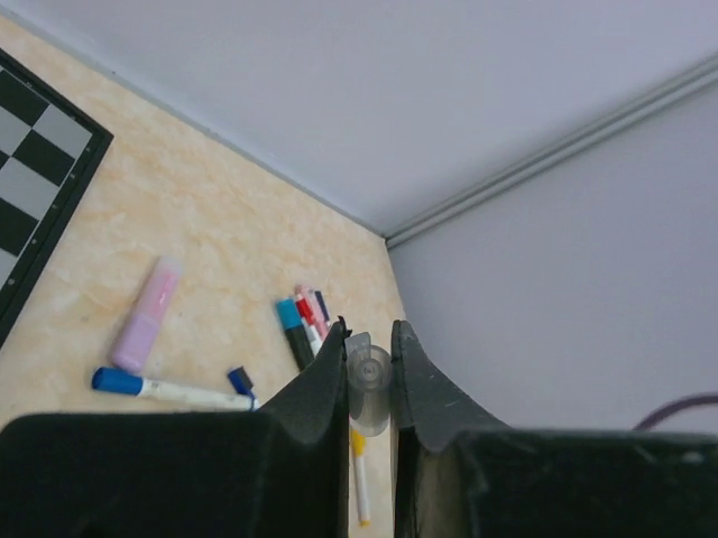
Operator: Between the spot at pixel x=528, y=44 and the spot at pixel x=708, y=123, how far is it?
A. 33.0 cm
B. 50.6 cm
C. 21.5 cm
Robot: A
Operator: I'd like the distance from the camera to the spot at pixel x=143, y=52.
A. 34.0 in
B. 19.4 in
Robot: B
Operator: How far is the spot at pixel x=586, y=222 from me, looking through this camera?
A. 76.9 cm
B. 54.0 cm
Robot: A
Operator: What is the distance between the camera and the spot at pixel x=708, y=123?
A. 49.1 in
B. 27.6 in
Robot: B
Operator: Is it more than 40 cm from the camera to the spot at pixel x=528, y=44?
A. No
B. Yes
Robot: B
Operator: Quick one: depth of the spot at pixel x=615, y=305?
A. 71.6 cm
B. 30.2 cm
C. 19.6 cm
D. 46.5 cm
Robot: A
